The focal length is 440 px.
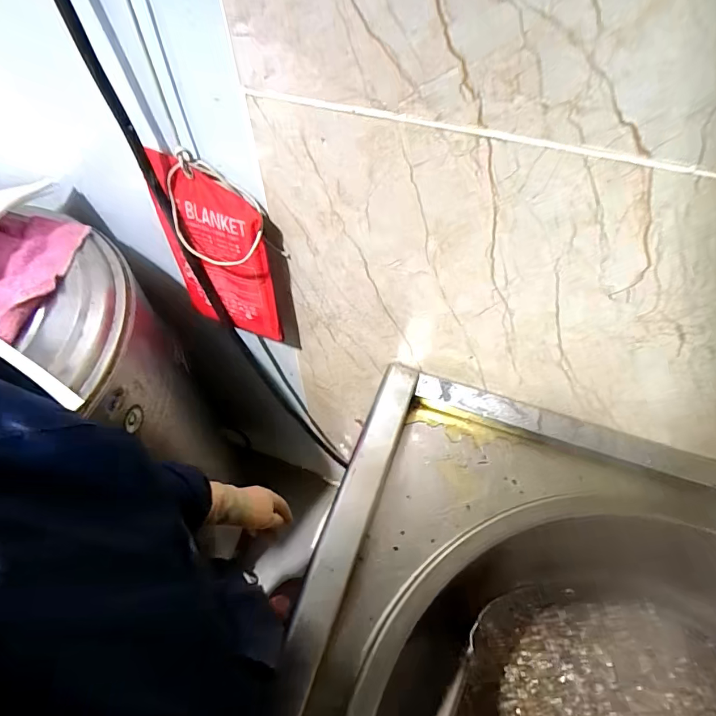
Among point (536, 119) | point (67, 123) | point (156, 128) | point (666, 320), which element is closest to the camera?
point (536, 119)

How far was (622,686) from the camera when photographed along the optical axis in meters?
0.619

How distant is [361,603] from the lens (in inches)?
24.01

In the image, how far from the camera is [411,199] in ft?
1.711

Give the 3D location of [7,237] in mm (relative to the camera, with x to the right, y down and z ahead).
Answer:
(-521, -179, 658)

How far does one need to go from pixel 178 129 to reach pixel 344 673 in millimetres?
738

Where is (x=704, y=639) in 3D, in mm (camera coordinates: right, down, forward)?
(514, 417, 656)

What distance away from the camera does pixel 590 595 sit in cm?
64.6

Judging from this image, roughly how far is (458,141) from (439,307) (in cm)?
24.1

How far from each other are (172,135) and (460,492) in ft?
2.173

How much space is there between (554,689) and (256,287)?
0.729 m

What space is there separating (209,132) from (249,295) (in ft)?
0.789

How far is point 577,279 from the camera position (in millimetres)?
513

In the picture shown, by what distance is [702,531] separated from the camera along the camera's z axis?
597 mm

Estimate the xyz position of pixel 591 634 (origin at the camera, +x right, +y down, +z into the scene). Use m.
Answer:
(0.344, 0.408, 0.652)

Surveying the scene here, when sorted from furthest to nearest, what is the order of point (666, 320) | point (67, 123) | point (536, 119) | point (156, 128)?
point (67, 123) → point (156, 128) → point (666, 320) → point (536, 119)

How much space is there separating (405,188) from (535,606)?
24.98 inches

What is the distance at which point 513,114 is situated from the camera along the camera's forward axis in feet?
1.324

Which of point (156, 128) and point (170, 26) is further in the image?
point (156, 128)

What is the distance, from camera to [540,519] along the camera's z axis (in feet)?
2.028

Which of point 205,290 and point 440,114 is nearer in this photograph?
point 440,114

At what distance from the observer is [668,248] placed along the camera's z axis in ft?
1.478

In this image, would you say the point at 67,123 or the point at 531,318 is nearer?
the point at 531,318
